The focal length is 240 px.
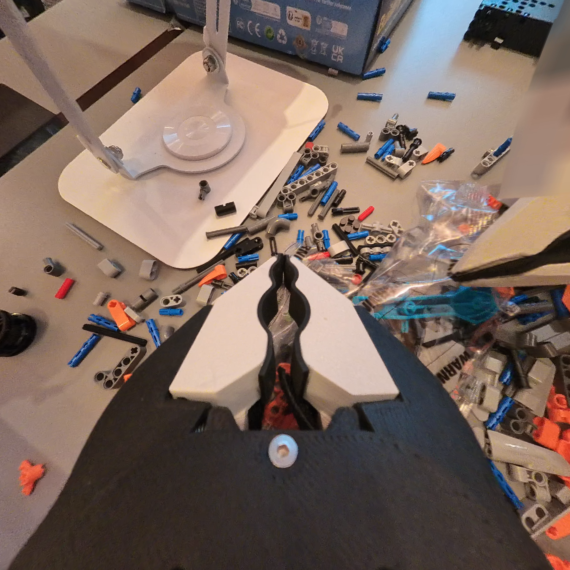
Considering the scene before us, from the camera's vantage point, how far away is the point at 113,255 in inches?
7.48

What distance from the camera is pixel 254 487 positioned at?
0.145 feet

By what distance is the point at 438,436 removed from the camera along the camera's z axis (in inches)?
2.17

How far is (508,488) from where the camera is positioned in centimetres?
13.0

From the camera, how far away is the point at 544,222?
87 mm

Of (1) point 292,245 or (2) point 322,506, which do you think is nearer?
(2) point 322,506

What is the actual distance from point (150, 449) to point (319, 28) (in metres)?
0.336

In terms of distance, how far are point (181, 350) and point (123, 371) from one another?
112mm

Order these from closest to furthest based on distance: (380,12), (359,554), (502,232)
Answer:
(359,554) → (502,232) → (380,12)

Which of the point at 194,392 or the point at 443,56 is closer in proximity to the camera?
the point at 194,392

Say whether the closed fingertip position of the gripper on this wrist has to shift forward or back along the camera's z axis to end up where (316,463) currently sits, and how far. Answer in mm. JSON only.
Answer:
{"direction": "back", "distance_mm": 104}

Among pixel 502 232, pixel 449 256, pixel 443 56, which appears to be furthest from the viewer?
pixel 443 56

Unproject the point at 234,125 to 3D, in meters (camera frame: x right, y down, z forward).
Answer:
(-0.046, -0.147, 0.220)

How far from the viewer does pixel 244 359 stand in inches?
2.88

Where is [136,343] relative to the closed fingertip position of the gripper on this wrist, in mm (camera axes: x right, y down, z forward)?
(-103, 56, 13)

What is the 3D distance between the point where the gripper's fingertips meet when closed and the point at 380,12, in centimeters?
23.5

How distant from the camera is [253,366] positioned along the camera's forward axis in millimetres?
71

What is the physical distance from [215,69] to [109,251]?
19.7cm

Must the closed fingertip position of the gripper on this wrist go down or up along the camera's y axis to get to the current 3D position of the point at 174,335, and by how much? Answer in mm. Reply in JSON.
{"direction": "down", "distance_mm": 33}

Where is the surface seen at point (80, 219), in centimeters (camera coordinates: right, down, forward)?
(-17.2, -5.5, 20.1)

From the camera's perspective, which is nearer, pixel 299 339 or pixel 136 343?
pixel 299 339

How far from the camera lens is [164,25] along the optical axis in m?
0.285

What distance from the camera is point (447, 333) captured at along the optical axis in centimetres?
13.2

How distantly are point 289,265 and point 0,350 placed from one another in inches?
7.76

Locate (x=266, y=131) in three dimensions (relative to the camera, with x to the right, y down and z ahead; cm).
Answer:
(-1.7, -14.3, 22.3)

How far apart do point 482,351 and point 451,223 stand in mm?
79

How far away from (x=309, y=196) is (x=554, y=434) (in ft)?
0.715
